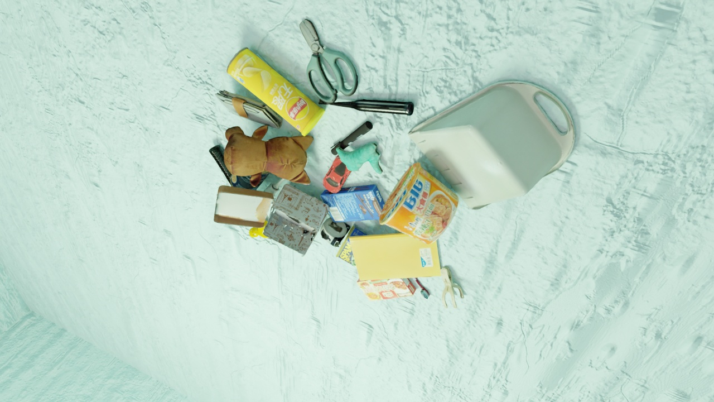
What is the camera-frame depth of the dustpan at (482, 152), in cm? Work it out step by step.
Edge pixels: (442, 176), (566, 107)
Physical size across the line of sight: about 26.7 cm
Size in pixels = sqrt((566 - 442)^2 + (176 - 107)^2) = 142 px
Focal length: about 510 px
Depth = focal length * physical size / size in pixels = 510 * 26.7 / 142 = 95.9 cm
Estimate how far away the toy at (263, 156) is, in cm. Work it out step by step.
Edge pixels: (223, 155), (307, 156)
Physical size across the line of sight: about 19.2 cm
Size in pixels = sqrt((307 - 223)^2 + (156 - 155)^2) = 84 px
Depth = focal length * physical size / size in pixels = 510 * 19.2 / 84 = 116.6 cm
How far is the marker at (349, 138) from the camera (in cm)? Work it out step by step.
Edge pixels: (331, 152), (372, 123)
Physical size across the line of sight: about 10.9 cm
Size in pixels = sqrt((372 - 331)^2 + (152 - 123)^2) = 50 px
Depth = focal length * physical size / size in pixels = 510 * 10.9 / 50 = 111.2 cm
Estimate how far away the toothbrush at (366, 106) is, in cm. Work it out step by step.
Edge pixels: (319, 101), (413, 108)
Physical size across the line of sight: about 19.2 cm
Size in pixels = sqrt((413 - 319)^2 + (108 - 101)^2) = 94 px
Depth = focal length * physical size / size in pixels = 510 * 19.2 / 94 = 104.2 cm
